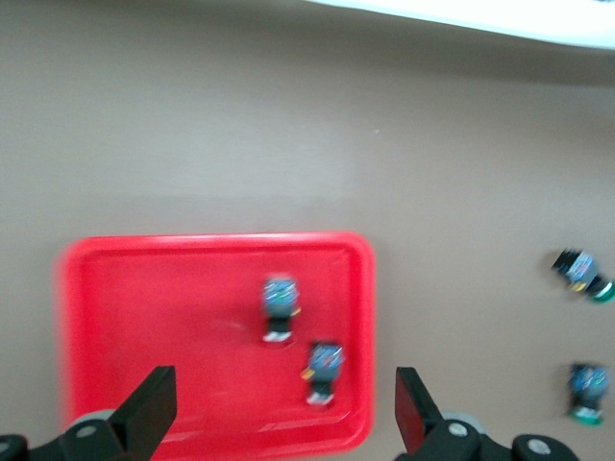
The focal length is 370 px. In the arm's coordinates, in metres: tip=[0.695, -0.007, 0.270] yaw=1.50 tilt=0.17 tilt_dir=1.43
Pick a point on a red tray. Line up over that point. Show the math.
Red tray: pixel (155, 307)
Spot straight below the gripper: (262, 266)
Error right in the image ≈ -0.120 m
Error up in the image ≈ -0.040 m
Image right, in the arm's axes = (cos(yaw), sin(yaw)) = (cos(1.50), sin(1.50)) = (0.071, 0.997)
Image up, in the arm's axes = (-sin(yaw), cos(yaw)) = (-0.997, 0.071)
Move = error right · image right + error up · image up = -0.120 · (0.071, 0.997) + (-0.040) · (-0.997, 0.071) = (0.031, -0.122) m
Goal = tip + move = (0.695, -0.007) + (0.031, -0.122) = (0.726, -0.129) m
Length of the move = √(0.031² + (-0.122)²) = 0.126 m
Already lined up (within 0.02 m)? 0.126 ≥ 0.02, so no
